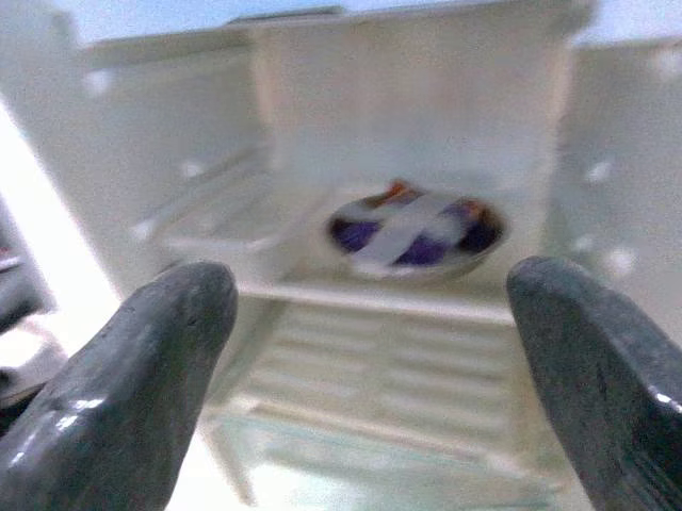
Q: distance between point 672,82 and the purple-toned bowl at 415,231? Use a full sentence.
Point 672,82 and the purple-toned bowl at 415,231 sit about 20.1 cm from each other.
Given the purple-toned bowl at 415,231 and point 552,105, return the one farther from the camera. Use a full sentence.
Between point 552,105 and the purple-toned bowl at 415,231, the one that lies farther from the camera is point 552,105.
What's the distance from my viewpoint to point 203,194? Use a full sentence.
Relative to the camera, point 203,194 sits at a depth of 44.4 cm.
